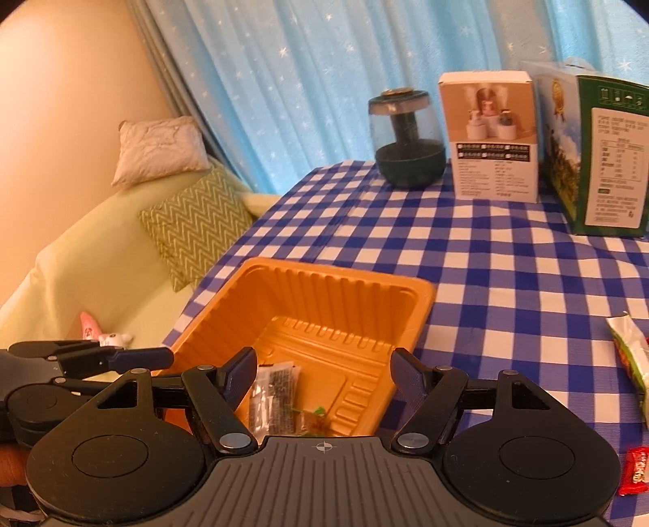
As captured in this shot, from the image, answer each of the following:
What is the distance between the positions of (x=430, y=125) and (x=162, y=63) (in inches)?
54.03

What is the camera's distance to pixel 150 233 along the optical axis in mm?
1071

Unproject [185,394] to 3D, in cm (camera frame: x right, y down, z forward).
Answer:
(-4.3, 3.6, 8.3)

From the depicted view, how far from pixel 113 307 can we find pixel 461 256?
1.27 m

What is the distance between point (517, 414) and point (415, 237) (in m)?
0.34

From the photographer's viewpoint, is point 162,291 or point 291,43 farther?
point 162,291

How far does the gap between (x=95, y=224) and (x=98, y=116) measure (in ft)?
1.94

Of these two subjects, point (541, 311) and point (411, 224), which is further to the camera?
point (411, 224)

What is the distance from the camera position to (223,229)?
1124mm

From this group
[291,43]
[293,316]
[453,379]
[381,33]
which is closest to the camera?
[453,379]

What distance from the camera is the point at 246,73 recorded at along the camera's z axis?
904 mm

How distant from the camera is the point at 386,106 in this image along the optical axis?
0.42 metres

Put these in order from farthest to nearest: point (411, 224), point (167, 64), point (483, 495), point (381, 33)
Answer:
point (167, 64) → point (381, 33) → point (411, 224) → point (483, 495)

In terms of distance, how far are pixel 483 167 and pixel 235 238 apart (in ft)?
3.18

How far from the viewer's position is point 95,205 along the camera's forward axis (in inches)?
42.82

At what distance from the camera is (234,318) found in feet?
1.04

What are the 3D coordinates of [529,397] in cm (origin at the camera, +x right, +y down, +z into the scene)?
(6.0, 3.4, 6.9)

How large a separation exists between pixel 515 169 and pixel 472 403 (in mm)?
393

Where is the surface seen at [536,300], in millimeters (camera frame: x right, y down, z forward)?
(211, 20, 247)

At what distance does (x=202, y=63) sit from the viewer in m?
0.95

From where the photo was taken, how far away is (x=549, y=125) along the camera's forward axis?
29.8cm

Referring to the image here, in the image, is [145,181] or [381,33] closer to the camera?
[381,33]

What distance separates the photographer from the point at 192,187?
1.10 metres
